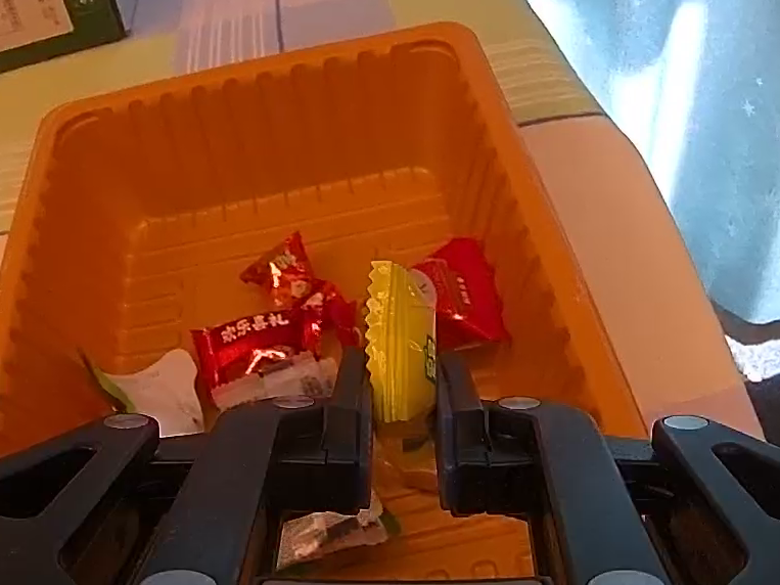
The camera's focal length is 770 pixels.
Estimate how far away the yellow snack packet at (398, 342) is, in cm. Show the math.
Physical span ≈ 1.1 cm
Edges: (365, 342), (433, 342)
Span in pixels = 433 − 365 = 68 px
Distance from the camera = focal length × physical span ÷ span in pixels = 770 × 1.1 ÷ 68 = 12.5 cm
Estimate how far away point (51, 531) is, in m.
0.062
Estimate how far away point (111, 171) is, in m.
0.361
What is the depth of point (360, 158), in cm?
37.8
